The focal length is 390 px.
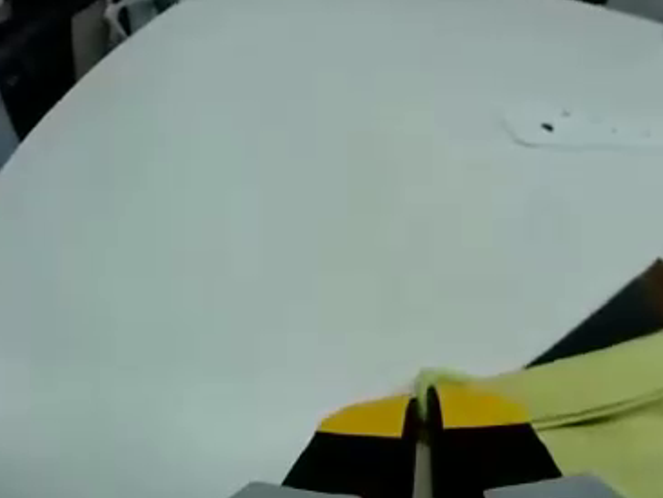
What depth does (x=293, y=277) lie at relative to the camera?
171mm

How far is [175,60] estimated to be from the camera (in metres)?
0.37

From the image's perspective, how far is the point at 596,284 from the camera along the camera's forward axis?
0.15 metres

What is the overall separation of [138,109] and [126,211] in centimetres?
14.2

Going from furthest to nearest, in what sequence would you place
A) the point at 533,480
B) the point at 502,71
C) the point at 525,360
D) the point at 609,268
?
the point at 502,71
the point at 609,268
the point at 525,360
the point at 533,480

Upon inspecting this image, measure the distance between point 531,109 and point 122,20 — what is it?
218.5 centimetres

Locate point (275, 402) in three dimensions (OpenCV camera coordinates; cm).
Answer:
(-2.3, 5.6, 13.4)

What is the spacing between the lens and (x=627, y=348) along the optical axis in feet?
0.36

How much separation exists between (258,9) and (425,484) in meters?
0.60

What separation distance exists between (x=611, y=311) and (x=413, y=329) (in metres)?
0.09

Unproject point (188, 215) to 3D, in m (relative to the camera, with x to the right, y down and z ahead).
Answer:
(-0.080, -0.017, 0.203)

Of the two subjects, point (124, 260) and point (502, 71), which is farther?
point (502, 71)

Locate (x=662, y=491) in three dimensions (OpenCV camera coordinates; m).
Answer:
(0.099, 0.085, 0.072)

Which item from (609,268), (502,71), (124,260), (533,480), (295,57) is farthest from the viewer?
(295,57)

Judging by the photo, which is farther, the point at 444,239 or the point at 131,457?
the point at 444,239

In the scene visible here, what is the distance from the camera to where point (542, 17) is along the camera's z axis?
0.47m

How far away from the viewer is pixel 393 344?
145 mm

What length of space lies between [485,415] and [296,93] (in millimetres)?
268

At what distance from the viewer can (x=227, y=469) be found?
11.8 centimetres

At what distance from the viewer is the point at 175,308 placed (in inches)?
6.48

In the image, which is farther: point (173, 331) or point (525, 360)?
point (173, 331)

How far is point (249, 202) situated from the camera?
0.676 ft

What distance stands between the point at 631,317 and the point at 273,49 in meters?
0.39
